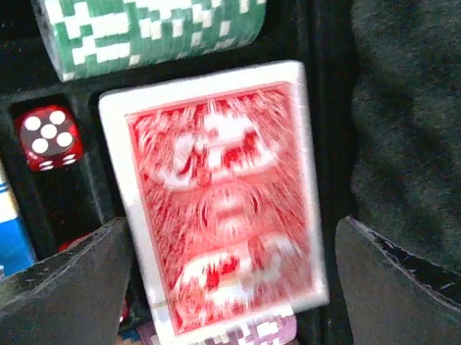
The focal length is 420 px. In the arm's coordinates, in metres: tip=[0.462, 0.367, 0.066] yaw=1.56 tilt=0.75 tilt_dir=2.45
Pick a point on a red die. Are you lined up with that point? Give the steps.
Red die: pixel (47, 126)
Spot straight below the gripper: (224, 219)
Gap right in the picture ~ -0.052 m
Gap up in the picture ~ 0.036 m
Picture right, in the arm's axes = (cos(yaw), sin(yaw)) = (cos(1.56), sin(1.56)) = (0.011, 1.000)
Picture up, in the arm's axes = (-sin(yaw), cos(yaw)) = (-1.000, 0.011)
Move = gap right * picture right + gap up * picture up = -0.052 * (0.011, 1.000) + 0.036 * (-1.000, 0.011) = (-0.037, -0.052) m
Target = tip + move = (0.462, 0.367) + (-0.037, -0.052) = (0.425, 0.315) m
Length of the move = sqrt((-0.037)**2 + (-0.052)**2) = 0.064 m
Lined up (within 0.02 m)? 0.064 >= 0.02, so no
